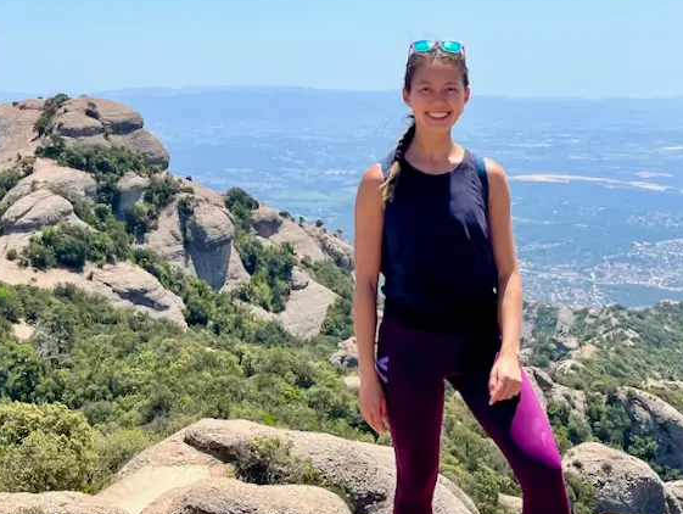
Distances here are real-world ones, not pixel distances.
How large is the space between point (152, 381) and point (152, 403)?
3.07 metres

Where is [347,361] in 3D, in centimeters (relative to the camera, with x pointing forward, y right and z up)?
(4198, 28, -564)

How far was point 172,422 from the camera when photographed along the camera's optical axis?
22351 millimetres

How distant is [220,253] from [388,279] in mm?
52739

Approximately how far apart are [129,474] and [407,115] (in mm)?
9971

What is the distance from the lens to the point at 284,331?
51.1 meters

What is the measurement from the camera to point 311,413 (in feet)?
86.5

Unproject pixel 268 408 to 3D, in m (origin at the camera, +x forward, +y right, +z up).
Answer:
(25.28, -2.43, -5.00)

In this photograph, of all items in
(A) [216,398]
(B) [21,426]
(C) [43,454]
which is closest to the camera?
(C) [43,454]

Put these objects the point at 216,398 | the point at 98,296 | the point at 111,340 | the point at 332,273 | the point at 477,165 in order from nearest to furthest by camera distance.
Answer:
1. the point at 477,165
2. the point at 216,398
3. the point at 111,340
4. the point at 98,296
5. the point at 332,273

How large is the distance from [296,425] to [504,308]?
68.5 ft

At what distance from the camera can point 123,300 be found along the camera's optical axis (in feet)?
142

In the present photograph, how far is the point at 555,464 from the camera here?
4.15 meters

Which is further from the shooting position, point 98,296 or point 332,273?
point 332,273

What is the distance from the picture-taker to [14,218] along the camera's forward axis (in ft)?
151

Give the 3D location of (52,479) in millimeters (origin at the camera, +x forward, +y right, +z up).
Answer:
(11603, -4491, -3467)

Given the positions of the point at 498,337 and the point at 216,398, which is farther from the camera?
the point at 216,398

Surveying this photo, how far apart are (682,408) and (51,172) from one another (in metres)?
43.4

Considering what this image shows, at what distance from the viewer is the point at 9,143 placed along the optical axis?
61404 millimetres

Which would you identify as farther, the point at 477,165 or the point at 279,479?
the point at 279,479

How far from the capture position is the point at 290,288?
58.2 meters

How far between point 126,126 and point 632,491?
5046 centimetres

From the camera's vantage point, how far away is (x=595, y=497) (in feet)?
85.4
